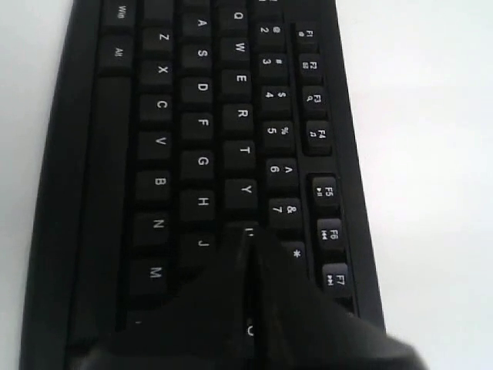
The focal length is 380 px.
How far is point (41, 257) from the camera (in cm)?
15.5
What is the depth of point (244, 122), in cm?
17.9
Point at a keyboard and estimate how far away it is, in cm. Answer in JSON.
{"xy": [201, 122], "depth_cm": 17.7}
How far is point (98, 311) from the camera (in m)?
0.146
